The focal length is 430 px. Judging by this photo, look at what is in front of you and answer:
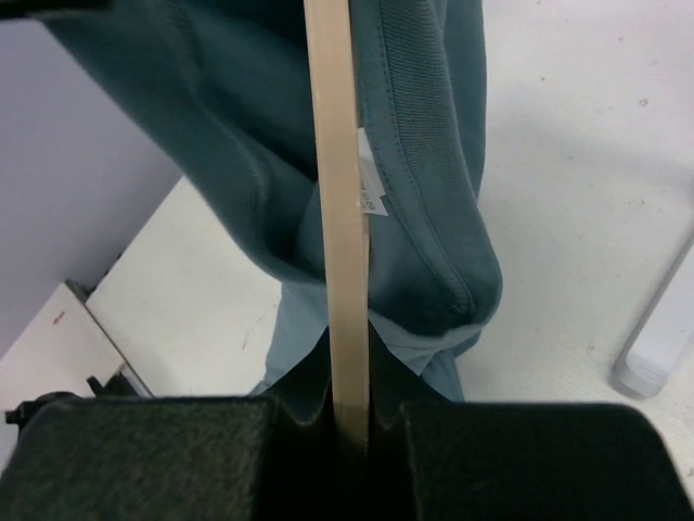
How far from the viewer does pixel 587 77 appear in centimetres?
42.8

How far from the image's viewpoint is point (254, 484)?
32mm

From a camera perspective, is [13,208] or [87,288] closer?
[13,208]

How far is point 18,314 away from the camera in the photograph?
584mm

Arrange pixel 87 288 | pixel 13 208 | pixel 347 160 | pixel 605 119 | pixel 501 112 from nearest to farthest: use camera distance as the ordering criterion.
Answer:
pixel 347 160, pixel 605 119, pixel 501 112, pixel 13 208, pixel 87 288

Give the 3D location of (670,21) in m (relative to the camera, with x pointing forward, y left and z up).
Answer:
(0.415, -0.310, 0.242)

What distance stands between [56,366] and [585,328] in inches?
24.57

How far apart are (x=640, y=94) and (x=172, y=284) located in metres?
0.55

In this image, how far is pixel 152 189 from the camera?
63.1 cm

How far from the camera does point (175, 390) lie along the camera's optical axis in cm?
48.3

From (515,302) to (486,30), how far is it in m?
0.33

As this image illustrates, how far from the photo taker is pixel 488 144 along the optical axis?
1.458 feet

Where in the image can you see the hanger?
[336,163]

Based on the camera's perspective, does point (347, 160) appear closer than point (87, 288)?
Yes

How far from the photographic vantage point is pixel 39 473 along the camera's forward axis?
0.101 feet

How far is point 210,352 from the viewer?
1.581 feet

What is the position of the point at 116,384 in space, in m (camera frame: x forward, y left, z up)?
(0.505, 0.285, -0.140)

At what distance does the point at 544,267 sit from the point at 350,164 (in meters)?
0.36
